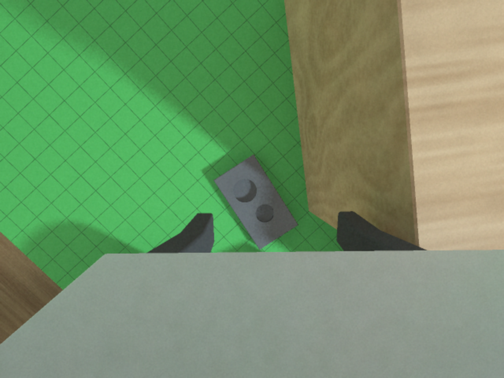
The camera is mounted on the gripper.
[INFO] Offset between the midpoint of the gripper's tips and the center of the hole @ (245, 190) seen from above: 1.4 cm
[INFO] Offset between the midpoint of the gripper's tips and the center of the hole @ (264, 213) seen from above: 1.5 cm
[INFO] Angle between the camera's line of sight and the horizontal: 84°
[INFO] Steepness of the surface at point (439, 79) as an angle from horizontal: 0°
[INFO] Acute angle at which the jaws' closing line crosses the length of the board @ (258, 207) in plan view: 58°
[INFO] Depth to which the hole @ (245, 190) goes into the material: 0.4 cm
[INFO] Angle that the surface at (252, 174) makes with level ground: 0°
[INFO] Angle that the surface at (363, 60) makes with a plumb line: 0°
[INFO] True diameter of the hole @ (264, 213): 1.7 cm
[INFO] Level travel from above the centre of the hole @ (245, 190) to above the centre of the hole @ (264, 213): 2.8 cm
